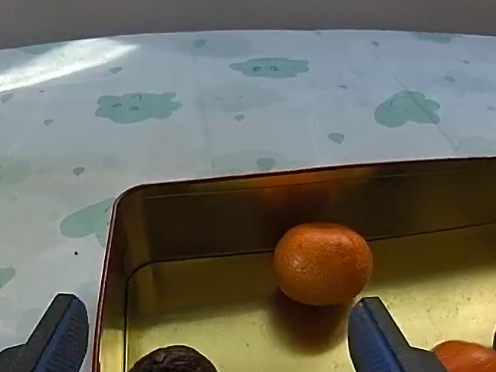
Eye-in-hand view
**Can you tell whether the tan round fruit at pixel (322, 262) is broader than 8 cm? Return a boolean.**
false

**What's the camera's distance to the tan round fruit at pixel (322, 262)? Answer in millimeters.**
183 mm

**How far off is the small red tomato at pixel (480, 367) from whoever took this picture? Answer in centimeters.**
13.9 cm

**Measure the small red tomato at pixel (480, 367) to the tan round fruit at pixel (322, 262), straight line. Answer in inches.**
3.0 in

